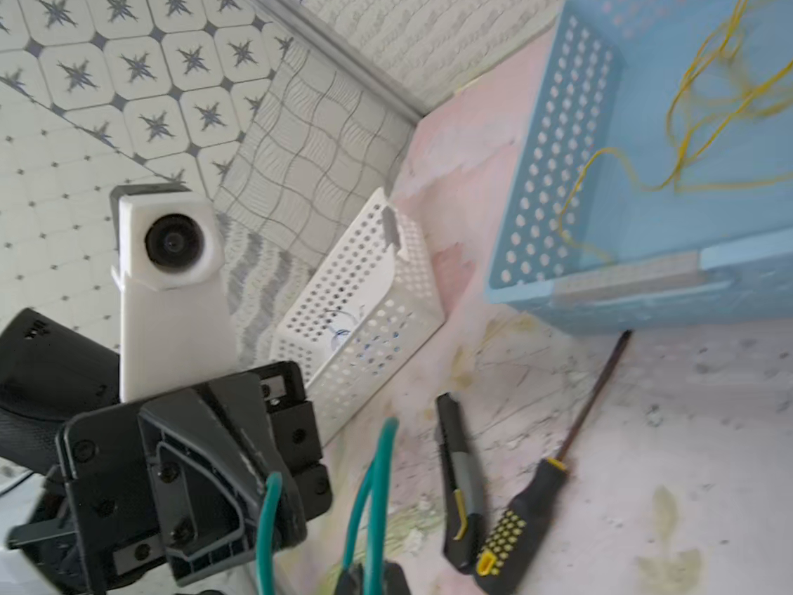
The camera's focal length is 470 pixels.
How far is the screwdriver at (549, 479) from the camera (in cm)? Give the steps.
Real size: about 17.4 cm
Opposite edges: (485, 592), (626, 347)
Apparent size = sqrt((626 - 485)^2 + (592 - 347)^2) = 283 px
Depth = focal length * real size / apparent size = 470 * 17.4 / 283 = 28.9 cm
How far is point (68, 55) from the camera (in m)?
0.649
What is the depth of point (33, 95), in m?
0.629
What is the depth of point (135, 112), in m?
0.684
